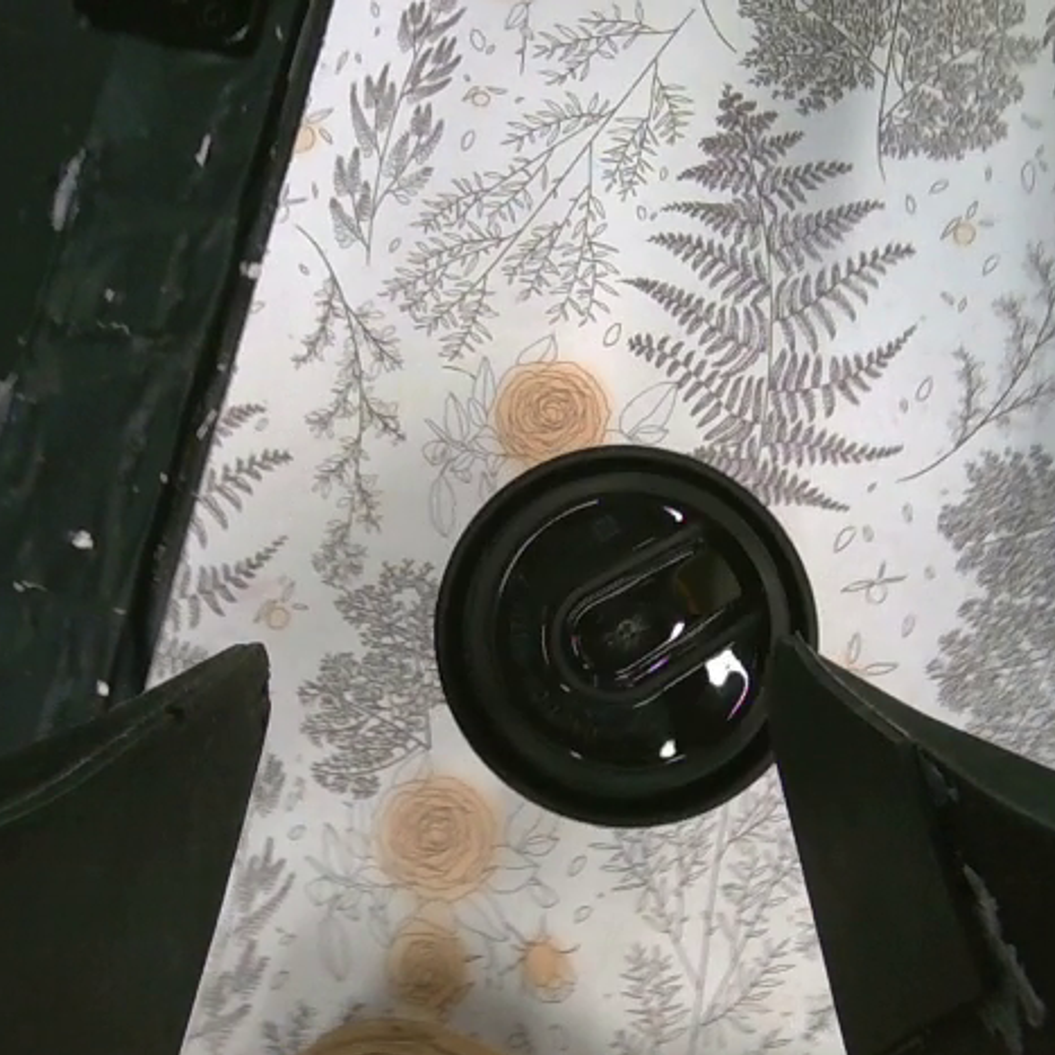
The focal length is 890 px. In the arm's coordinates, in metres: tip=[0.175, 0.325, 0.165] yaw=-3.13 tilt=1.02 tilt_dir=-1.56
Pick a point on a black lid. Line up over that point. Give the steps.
Black lid: pixel (622, 593)
Where the gripper would land: (522, 670)
Offset right in the image ≈ 0.022 m
Offset up in the image ≈ 0.017 m
Image right, in the arm's axes = (cos(yaw), sin(yaw)) = (cos(-3.13), sin(-3.13)) = (-1.000, -0.012)
Image up, in the arm's axes = (-sin(yaw), cos(yaw)) = (0.012, -1.000)
Move = offset right * image right + offset up * image up = 0.022 * (-1.000, -0.012) + 0.017 * (0.012, -1.000) = (-0.022, -0.017) m
Target = tip + move = (0.175, 0.325) + (-0.022, -0.017) = (0.153, 0.308) m
Length of the move = sqrt((-0.022)^2 + (-0.017)^2) = 0.028 m
Already lined up (within 0.02 m)? 0.028 >= 0.02, so no
